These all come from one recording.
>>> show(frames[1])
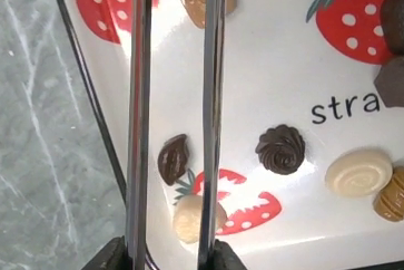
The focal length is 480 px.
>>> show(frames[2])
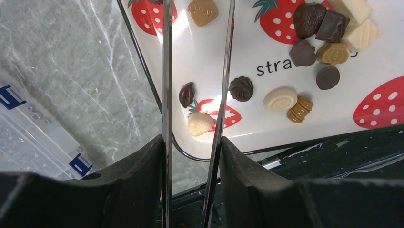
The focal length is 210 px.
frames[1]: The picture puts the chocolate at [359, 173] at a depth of 0.279 m.
